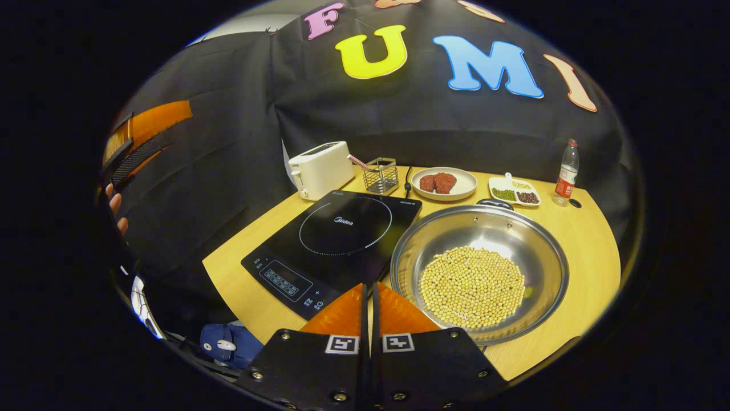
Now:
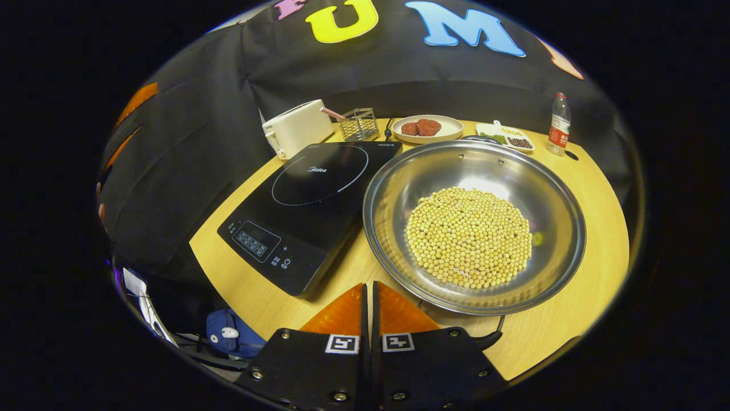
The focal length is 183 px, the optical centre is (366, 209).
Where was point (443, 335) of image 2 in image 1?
on the gripper
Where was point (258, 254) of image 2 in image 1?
[289, 293]
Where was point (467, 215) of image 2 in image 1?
[473, 271]
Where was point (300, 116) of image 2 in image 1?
[326, 159]
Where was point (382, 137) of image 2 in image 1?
[401, 189]
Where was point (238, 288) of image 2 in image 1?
[260, 318]
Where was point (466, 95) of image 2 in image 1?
[481, 147]
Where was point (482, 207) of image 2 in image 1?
[487, 265]
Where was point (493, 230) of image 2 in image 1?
[492, 284]
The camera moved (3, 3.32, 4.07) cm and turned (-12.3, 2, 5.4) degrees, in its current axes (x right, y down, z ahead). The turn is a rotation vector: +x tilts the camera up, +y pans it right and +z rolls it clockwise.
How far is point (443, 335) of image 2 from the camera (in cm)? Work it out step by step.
Same point in image 1: it moves with the camera, so can't triangulate
Depth ≈ 5.8 cm
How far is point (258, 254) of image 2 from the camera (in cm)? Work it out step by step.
Same point in image 1: (289, 293)
Lens distortion: too large to triangulate
Depth ≈ 19.3 cm
